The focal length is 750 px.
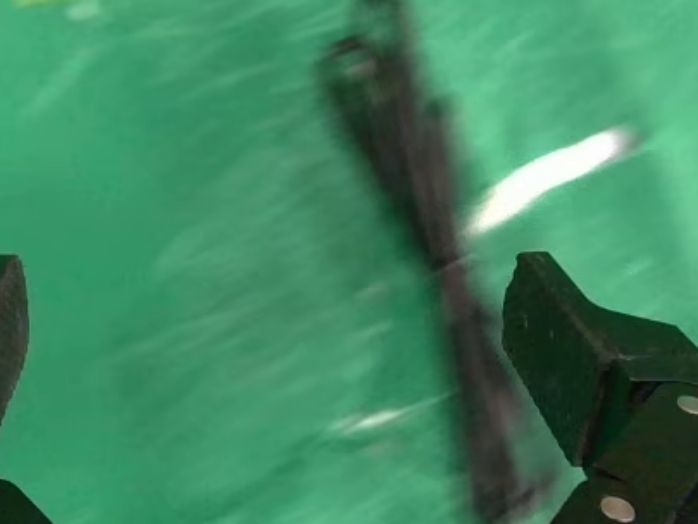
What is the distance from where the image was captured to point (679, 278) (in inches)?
8.67

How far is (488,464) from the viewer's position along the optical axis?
0.213 m

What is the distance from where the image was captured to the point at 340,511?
8.10 inches

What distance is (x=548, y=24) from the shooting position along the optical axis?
21.3cm

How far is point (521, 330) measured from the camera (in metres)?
0.149

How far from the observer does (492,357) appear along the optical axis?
0.213 metres

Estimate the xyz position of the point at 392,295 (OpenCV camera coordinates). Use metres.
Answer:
(0.011, 0.009, 0.208)

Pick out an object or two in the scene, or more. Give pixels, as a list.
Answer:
- thin black cord (424,250)

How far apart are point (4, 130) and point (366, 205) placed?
0.100 metres

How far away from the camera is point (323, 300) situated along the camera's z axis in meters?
0.205

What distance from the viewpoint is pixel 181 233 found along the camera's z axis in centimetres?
19.8

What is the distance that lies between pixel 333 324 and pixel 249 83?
6.9 cm

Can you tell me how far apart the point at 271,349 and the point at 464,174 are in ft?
0.230

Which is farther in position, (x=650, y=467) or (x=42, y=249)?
(x=42, y=249)

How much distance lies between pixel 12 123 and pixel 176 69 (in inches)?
1.84

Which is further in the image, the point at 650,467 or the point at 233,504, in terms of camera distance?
the point at 233,504

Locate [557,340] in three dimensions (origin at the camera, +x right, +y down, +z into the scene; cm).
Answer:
(3.4, 1.3, 13.4)
